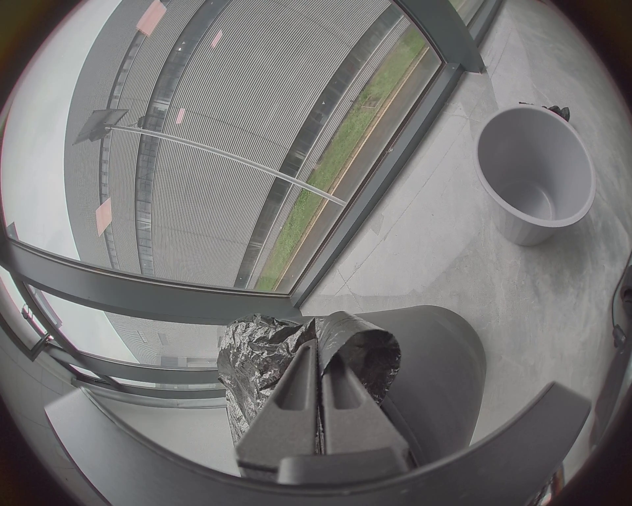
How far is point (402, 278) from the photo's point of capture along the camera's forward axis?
0.513m

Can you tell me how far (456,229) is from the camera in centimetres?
39.6

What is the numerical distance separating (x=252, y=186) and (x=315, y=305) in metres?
0.612

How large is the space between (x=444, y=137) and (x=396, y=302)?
59.6 cm

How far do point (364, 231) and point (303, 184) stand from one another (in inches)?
11.77

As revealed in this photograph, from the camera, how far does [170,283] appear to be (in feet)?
1.979

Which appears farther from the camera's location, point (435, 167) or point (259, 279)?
point (259, 279)

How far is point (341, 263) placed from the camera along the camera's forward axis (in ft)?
2.447

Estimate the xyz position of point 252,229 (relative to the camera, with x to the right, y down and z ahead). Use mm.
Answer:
(-240, -91, 620)

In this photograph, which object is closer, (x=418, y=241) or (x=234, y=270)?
(x=418, y=241)

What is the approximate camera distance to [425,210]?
47.9cm

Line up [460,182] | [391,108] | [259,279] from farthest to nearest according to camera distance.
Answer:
[259,279]
[391,108]
[460,182]

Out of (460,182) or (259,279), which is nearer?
(460,182)

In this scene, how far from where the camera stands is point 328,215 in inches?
27.73

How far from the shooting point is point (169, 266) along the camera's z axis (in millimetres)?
565

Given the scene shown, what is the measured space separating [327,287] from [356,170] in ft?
1.725

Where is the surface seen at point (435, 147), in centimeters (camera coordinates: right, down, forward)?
(41.5, -36.9, 45.5)

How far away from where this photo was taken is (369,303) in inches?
23.40

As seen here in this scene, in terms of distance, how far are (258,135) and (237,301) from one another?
0.697 metres

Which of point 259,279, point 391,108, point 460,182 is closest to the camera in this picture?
point 460,182

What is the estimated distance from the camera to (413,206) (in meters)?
0.515

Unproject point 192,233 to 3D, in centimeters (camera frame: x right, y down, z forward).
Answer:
(-44.8, -7.5, 52.7)

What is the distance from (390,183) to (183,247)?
83.1cm
